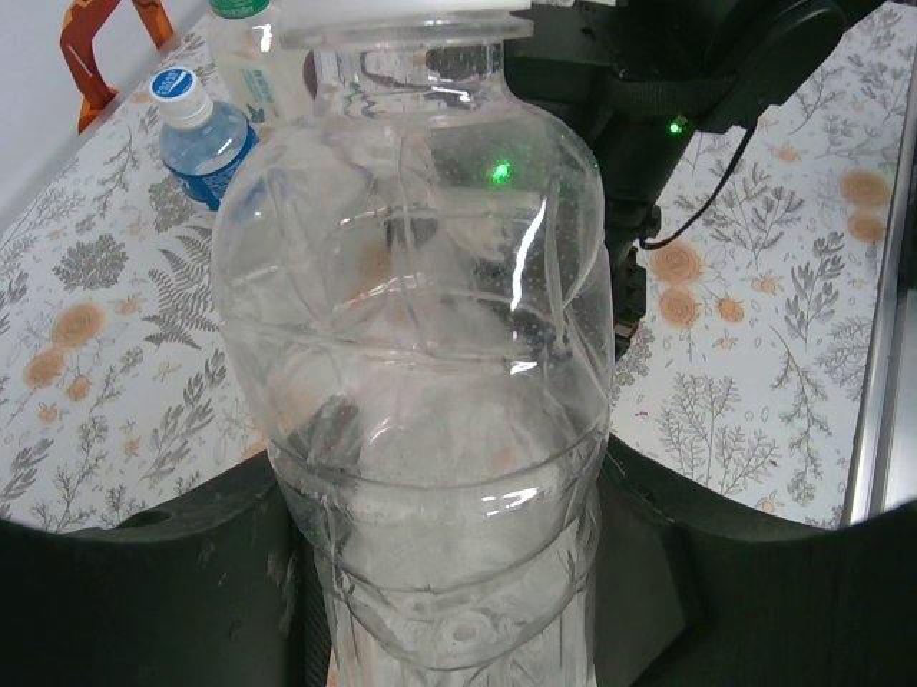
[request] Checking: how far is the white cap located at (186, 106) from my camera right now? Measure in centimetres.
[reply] approximately 33.7 centimetres
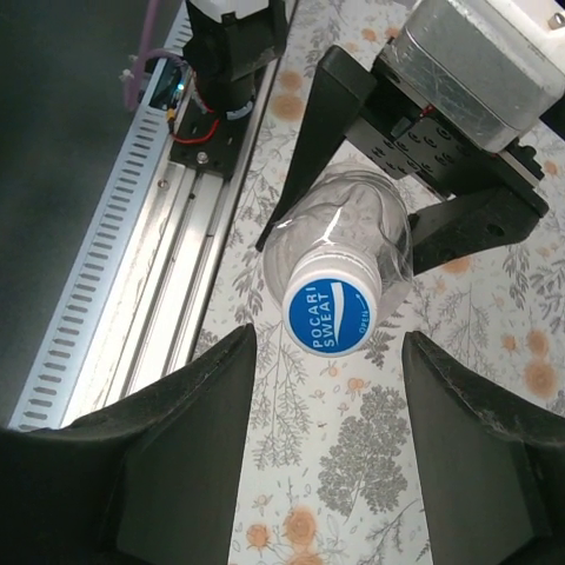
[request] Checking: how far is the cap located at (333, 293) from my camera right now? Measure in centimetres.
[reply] approximately 13.7 centimetres
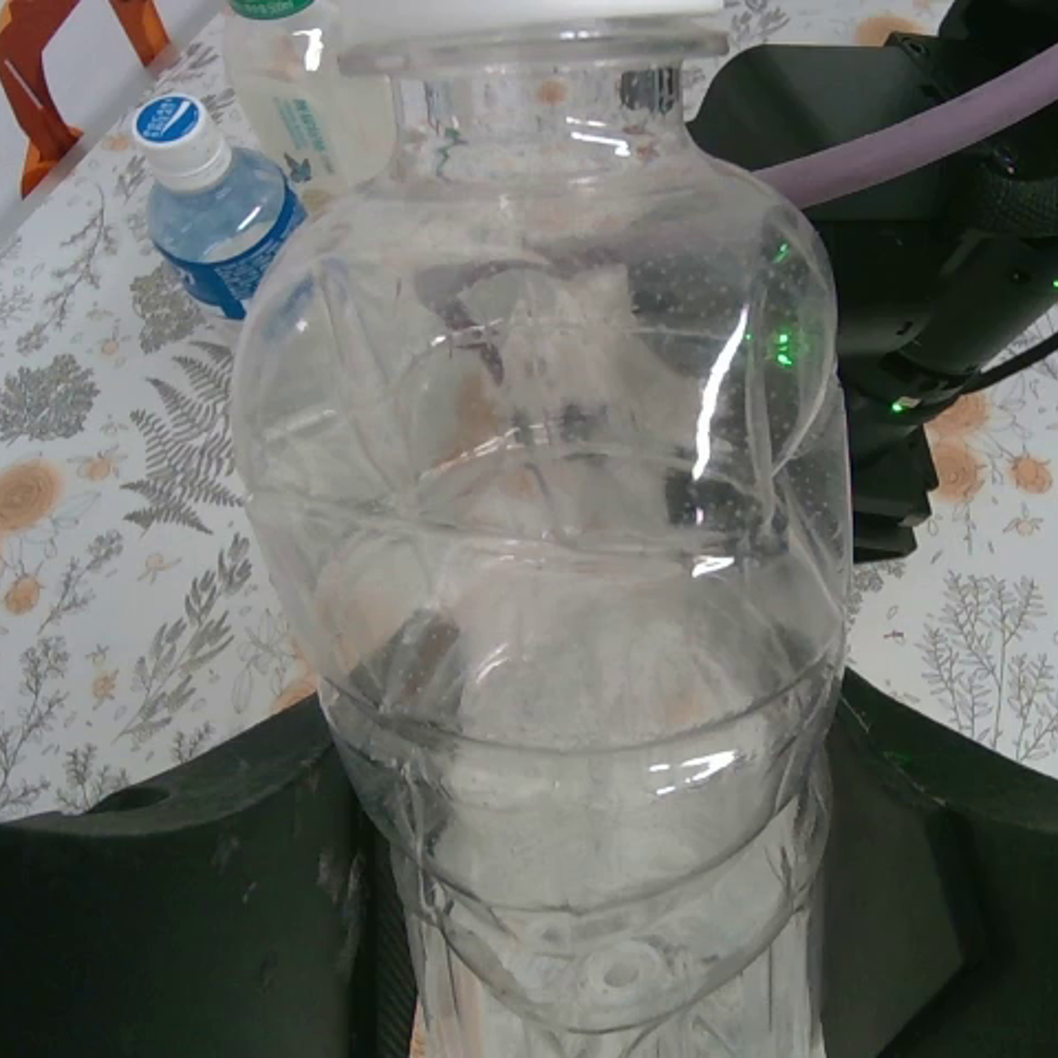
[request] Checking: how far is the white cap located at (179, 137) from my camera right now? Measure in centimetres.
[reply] approximately 32.9 centimetres
